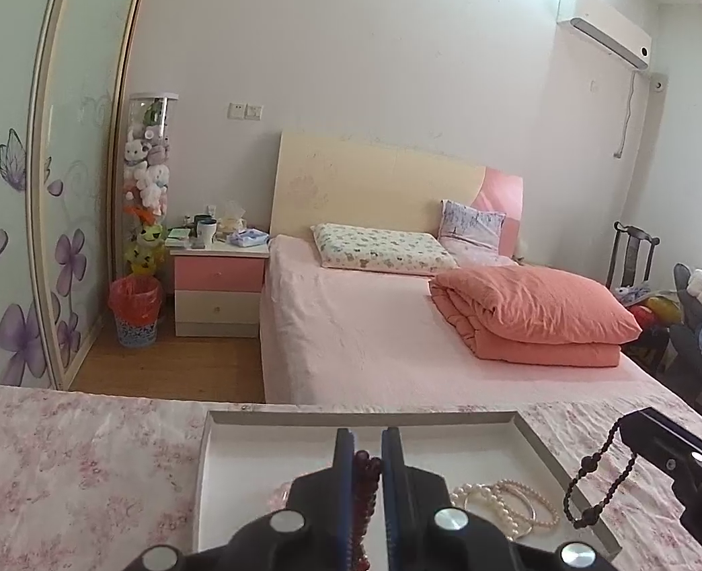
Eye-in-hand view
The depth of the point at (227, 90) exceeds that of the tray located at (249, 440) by 5.1 ft.
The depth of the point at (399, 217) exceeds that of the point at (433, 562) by 7.3 ft.
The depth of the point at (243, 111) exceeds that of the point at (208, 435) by 5.4 ft.
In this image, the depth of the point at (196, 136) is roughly 6.4 ft.
